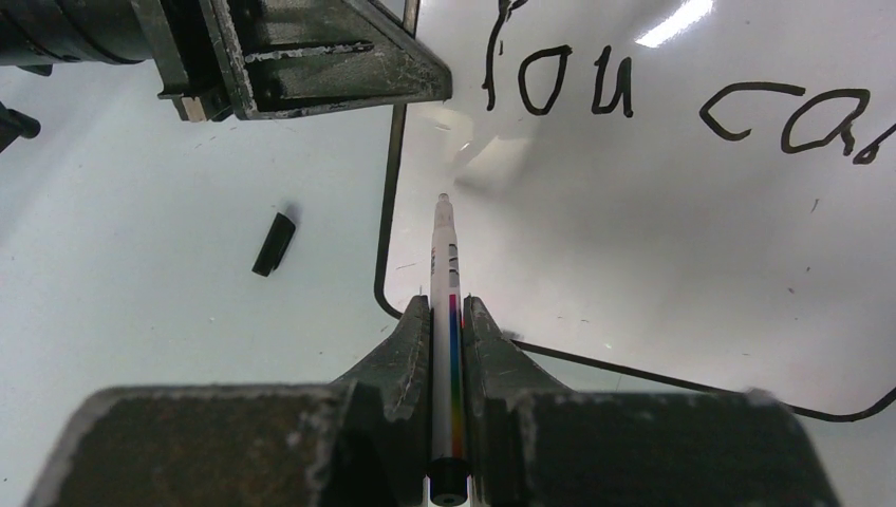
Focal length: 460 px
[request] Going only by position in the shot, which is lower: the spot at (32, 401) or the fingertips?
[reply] The spot at (32, 401).
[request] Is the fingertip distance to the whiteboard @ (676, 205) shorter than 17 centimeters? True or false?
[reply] True.
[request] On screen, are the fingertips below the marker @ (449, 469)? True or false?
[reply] False.
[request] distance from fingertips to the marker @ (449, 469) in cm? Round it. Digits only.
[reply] 7
